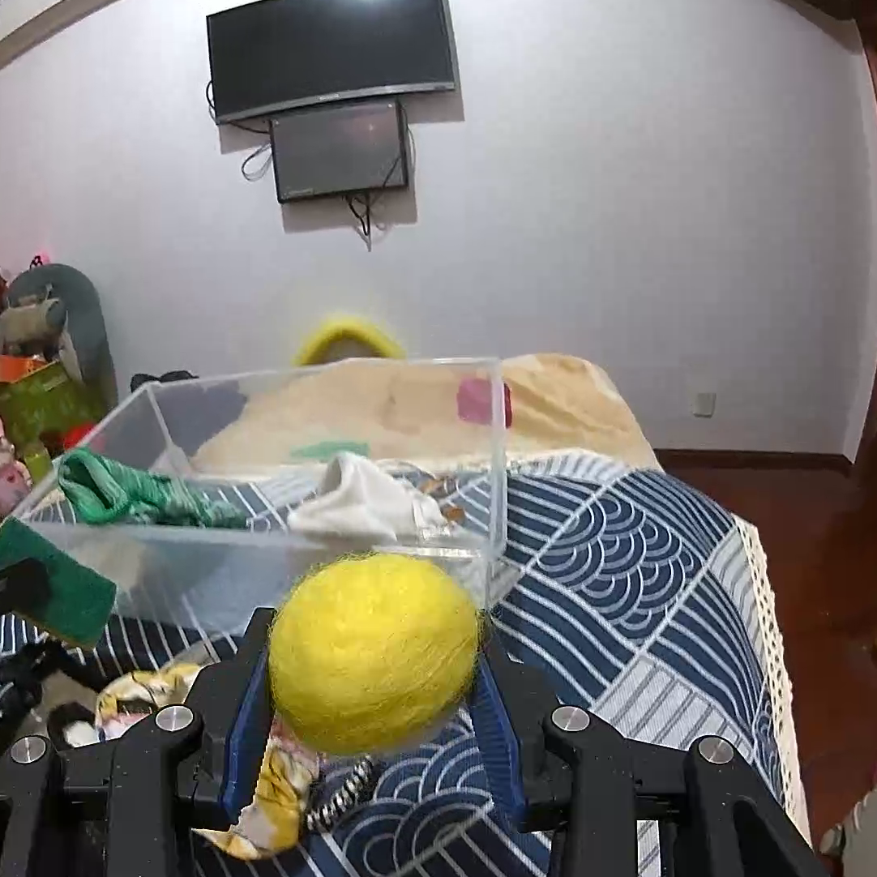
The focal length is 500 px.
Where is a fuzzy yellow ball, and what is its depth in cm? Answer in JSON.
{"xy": [374, 639], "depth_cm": 9.3}
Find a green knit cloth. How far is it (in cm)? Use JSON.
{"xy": [104, 489], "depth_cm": 21.7}
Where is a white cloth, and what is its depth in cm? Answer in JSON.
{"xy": [361, 501], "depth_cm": 19.1}
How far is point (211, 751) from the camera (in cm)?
7.1
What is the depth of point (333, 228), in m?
1.374
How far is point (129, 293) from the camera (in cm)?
153.7
